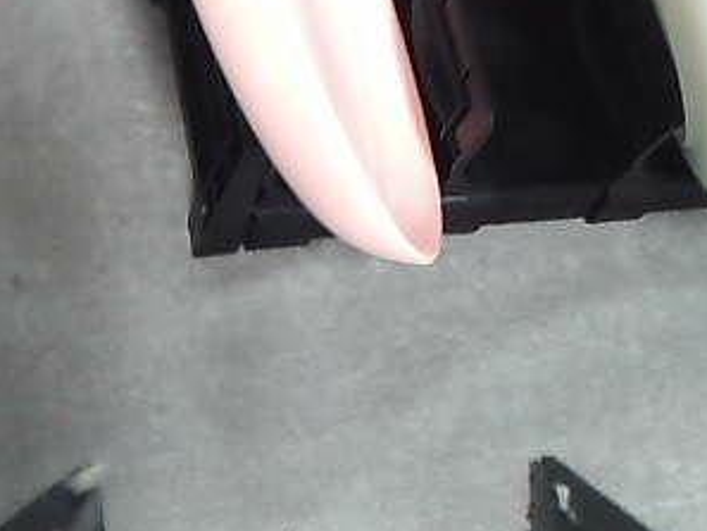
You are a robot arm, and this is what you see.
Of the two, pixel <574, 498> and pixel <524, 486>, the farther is pixel <524, 486>.
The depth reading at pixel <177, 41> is 39.9 cm.
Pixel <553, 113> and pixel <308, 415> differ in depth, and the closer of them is pixel <308, 415>.
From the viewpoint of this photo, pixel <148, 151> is 38.7 cm away.
